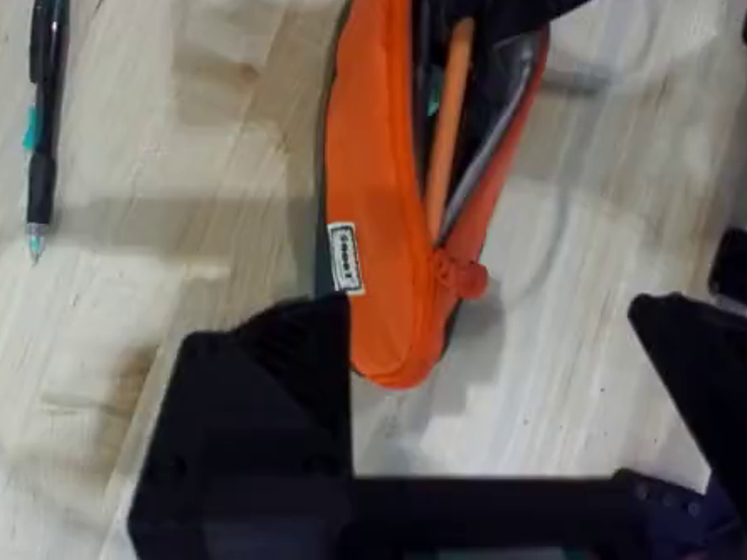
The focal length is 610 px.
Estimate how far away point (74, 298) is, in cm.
31.9
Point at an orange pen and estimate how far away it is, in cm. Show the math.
Location: (446, 106)
Edge pixels: (429, 233), (465, 19)
Apparent span = √((465 - 429)² + (233 - 19)²) = 217 px
Physical span ≈ 9.9 cm
Depth = focal length × physical span / apparent span = 610 × 9.9 / 217 = 27.8 cm
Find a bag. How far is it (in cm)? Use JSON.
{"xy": [384, 241], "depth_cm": 28.0}
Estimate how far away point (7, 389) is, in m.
0.310
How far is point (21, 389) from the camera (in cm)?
31.2
